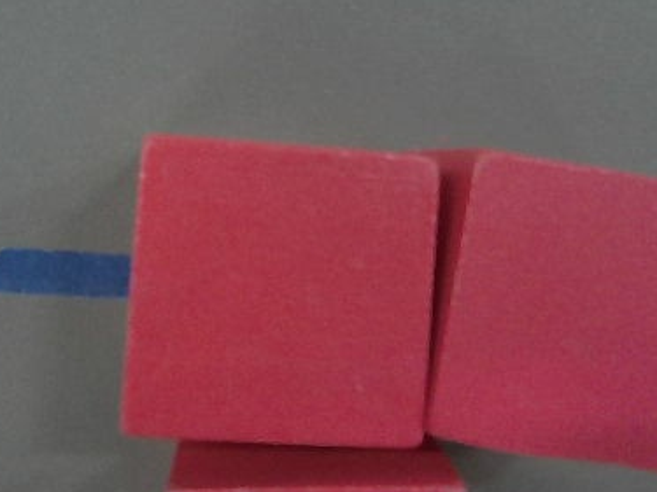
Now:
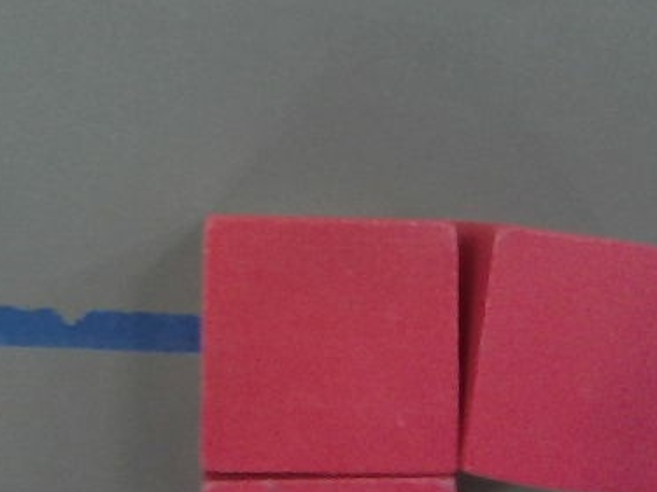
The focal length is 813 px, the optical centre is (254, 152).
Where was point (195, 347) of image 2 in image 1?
[125, 291]
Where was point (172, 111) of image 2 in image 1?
[105, 21]
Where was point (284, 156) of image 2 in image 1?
[234, 77]
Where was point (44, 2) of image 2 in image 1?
out of view
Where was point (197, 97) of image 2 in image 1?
[134, 5]
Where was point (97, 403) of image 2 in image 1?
[12, 354]
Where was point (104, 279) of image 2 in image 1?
[22, 212]
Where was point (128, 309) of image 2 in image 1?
[50, 247]
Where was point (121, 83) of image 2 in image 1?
out of view
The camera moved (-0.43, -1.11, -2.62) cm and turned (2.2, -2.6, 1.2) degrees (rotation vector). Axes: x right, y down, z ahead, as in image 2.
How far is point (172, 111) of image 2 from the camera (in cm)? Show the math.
Match in image 1: (105, 21)
Lens distortion: small
Without the rotation = (105, 21) rotated by (-2.2, 2.6, -1.2) degrees = (141, 56)
Parallax in y = 56 - 111 = -55 px
Pixels from centre = 56 - 152 = -96 px
Depth = (focal length * move down - pixels from centre * move ahead) / parallax = (813 * (-1.11) - (-96) * (-2.62)) / (-55) = (-902.43 - 251.52) / (-55) = -1153.95 / (-55) = 21.0 cm
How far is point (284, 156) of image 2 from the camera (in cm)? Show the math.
Match in image 1: (234, 77)
Lens distortion: small
Without the rotation = (234, 77) rotated by (-2.2, 2.6, -1.2) degrees = (270, 108)
Parallax in y = 108 - 156 = -48 px
Pixels from centre = 108 - 152 = -44 px
Depth = (focal length * move down - pixels from centre * move ahead) / parallax = (813 * (-1.11) - (-44) * (-2.62)) / (-48) = (-902.43 - 115.28) / (-48) = -1017.71 / (-48) = 21.2 cm
